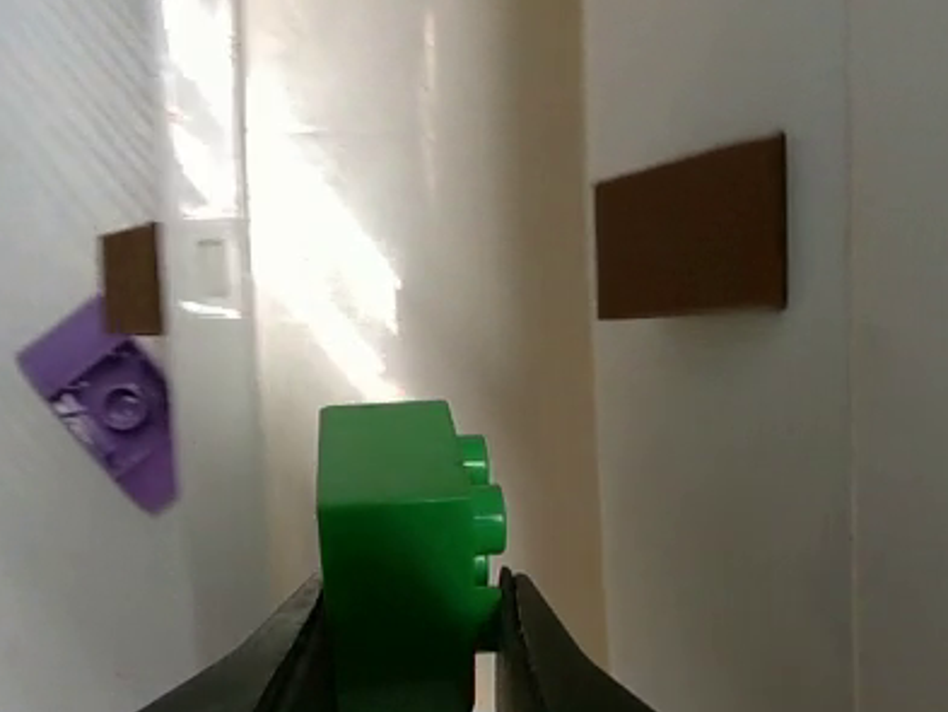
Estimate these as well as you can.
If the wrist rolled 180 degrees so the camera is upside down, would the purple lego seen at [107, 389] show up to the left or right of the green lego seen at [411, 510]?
Right

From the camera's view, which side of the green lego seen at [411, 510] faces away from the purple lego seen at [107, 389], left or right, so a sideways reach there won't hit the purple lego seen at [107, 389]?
Right

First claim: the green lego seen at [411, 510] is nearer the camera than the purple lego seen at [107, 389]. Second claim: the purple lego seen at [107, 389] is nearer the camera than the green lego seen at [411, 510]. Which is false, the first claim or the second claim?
The second claim

